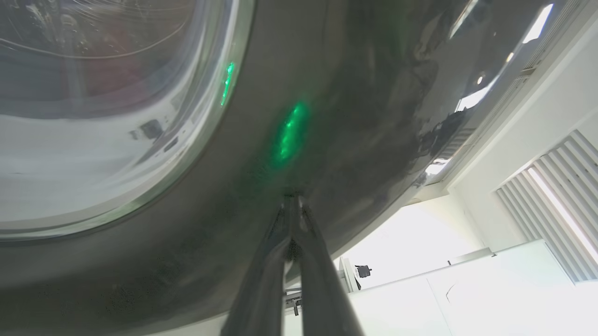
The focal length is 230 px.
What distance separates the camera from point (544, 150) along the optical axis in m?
1.778

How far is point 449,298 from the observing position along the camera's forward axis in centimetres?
118.6

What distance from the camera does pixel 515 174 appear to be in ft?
6.762

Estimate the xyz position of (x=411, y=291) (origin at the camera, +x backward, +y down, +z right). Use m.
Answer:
(-1.222, 0.601, 0.602)

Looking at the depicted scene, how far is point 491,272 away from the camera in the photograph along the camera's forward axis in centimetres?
121.6

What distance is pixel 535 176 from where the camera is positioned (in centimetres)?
190.9

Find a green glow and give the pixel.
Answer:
[289, 130]

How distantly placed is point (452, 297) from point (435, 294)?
0.085m

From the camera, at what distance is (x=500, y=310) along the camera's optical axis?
1.132 metres

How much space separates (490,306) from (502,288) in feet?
0.421

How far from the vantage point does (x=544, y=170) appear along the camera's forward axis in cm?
182.3

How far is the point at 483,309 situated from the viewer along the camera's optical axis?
1.144m

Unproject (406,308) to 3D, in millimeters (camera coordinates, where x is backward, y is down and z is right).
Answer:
(-1193, 674, 561)
